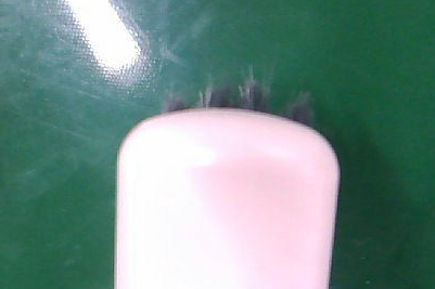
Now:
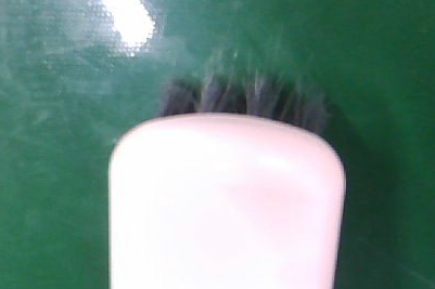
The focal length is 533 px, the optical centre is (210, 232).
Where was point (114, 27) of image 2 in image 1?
out of view
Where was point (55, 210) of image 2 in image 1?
[18, 67]
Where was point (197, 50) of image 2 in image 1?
out of view
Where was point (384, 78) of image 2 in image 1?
out of view
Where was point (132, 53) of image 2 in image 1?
out of view
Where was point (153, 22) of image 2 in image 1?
out of view
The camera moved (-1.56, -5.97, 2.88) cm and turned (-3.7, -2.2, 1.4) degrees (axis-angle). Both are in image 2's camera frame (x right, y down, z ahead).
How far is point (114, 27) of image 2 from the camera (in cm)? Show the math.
Match in image 1: out of view, so can't triangulate
Depth by eye ≈ 12.8 cm
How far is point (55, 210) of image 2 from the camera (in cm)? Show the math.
Match in image 1: (18, 67)
Lens distortion: small
Corrected for the turn = (18, 67) rotated by (3.7, 2.2, -1.4) degrees = (32, 36)
Disparity in y = 36 − 210 = -174 px
Pixels from centre = 36 − 232 = -196 px
Depth = (focal length × move down − pixels from centre × move ahead) / disparity = (533 × (-5.97) − (-196) × 2.88) / (-174) = (-3182.01 − (-564.48)) / (-174) = -2617.53 / (-174) = 15.0 cm
